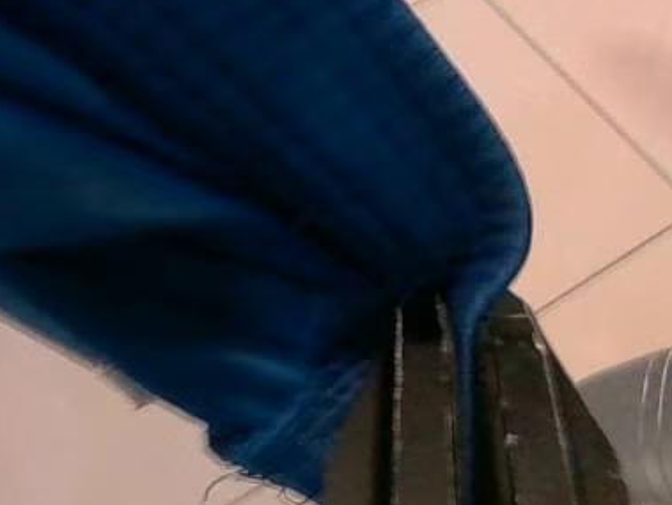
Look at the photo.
Operator: how far between the surface at (444,291) and the surface at (461,93)
I need it in mm. Reply in plain English.
Robot: Straight-line distance, the surface at (444,291) to the surface at (461,93): 26 millimeters.
Operator: How much is the distance from the surface at (70,85) to the surface at (192,376) in mm? Answer in a sentence.
Robot: The distance from the surface at (70,85) to the surface at (192,376) is 51 millimeters.
Operator: Is the surface at (366,61) less than 100 millimeters out from the lens? Reply YES or NO.
Robot: YES
Operator: What's the z-distance of the surface at (206,167) from the camera in mm? Answer in a sentence.
Robot: Looking through the camera, the surface at (206,167) is about 93 millimeters away.
Operator: The surface at (112,96): less than 140 millimeters from camera? Reply YES or NO.
Robot: YES
Operator: The surface at (192,376) and the surface at (444,291): which one is nearer to the camera? Answer in a sentence.
Robot: From the camera's viewpoint, the closer of the surface at (192,376) and the surface at (444,291) is the surface at (444,291).
Operator: Tell me the distance from the viewpoint to the surface at (461,93). I need it in mm. Answer in a sentence.
Robot: From the lens, the surface at (461,93) is about 80 millimeters away.
